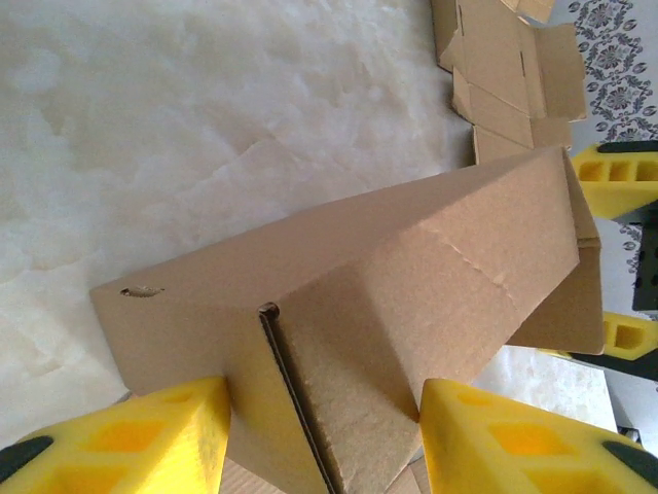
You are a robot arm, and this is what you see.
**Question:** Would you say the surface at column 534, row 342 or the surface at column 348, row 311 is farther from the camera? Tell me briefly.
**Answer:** The surface at column 534, row 342.

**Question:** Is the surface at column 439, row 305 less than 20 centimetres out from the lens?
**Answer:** yes

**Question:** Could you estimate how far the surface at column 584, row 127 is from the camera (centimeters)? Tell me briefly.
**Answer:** The depth is 59.9 centimetres.

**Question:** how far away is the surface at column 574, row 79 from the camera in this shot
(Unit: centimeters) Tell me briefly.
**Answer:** 55.3 centimetres or so.

